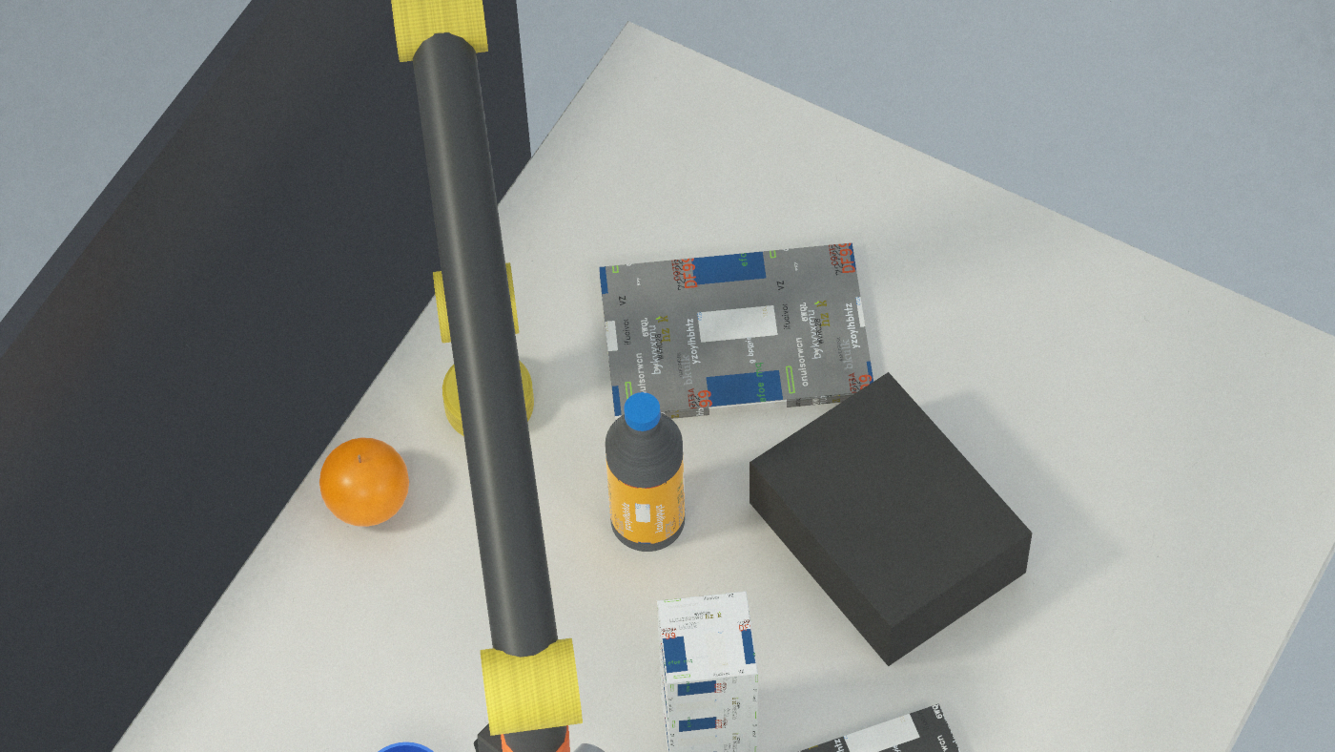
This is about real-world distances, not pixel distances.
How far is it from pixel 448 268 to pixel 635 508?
18.81 inches

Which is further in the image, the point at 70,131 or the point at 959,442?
the point at 70,131

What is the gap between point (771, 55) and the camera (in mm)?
4349

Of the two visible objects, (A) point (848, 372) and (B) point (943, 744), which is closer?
(B) point (943, 744)

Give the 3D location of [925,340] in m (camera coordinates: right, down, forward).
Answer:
(0.235, -0.033, 3.018)

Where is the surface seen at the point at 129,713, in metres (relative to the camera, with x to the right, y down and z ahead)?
(-0.520, 0.326, 3.199)

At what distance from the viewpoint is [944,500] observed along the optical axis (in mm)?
2847

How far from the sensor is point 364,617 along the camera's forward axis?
2884 mm

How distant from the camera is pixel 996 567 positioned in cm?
283.8

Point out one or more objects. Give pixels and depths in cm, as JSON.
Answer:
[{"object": "book", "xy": [737, 331], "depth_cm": 301.2}]

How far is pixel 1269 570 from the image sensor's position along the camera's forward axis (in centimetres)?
289.1

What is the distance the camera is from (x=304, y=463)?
10.936 ft

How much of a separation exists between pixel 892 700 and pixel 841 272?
429 mm

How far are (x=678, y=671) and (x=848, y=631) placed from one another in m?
0.272

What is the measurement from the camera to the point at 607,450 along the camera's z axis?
2.807 meters

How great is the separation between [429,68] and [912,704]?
2.437 feet

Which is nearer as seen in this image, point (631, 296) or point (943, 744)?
point (943, 744)

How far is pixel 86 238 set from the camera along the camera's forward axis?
8.837 feet
